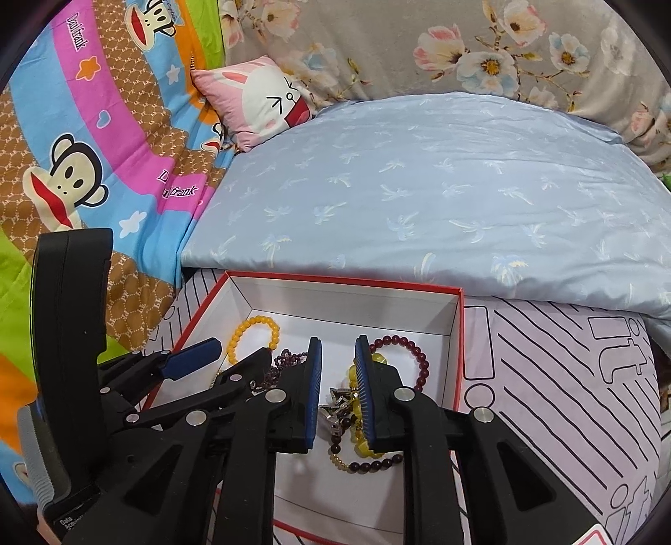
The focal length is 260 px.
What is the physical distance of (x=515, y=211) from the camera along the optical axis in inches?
10.24

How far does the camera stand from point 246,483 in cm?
4.3

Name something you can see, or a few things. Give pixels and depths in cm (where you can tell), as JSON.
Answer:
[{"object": "striped lilac sheet", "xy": [565, 398]}, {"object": "box", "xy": [459, 335], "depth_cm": 15.5}]

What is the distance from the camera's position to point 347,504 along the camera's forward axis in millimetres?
139

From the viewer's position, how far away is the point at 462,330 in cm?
15.3

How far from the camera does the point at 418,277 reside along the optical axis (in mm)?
235

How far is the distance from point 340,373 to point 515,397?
15.5 centimetres

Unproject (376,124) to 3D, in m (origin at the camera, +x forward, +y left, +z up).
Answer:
(0.588, -0.104, 0.414)

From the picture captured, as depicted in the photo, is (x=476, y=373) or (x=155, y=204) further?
(x=155, y=204)

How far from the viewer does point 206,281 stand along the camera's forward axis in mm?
357

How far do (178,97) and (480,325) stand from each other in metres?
0.850

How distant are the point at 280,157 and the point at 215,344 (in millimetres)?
498

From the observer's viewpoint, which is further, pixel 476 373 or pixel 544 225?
pixel 544 225

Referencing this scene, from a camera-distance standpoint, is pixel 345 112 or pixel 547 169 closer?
pixel 547 169

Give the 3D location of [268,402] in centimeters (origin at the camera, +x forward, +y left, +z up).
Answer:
(7.3, 2.1, -3.7)

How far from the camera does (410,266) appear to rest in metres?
0.240

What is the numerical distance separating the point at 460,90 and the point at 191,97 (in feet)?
2.865

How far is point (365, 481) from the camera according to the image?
150mm
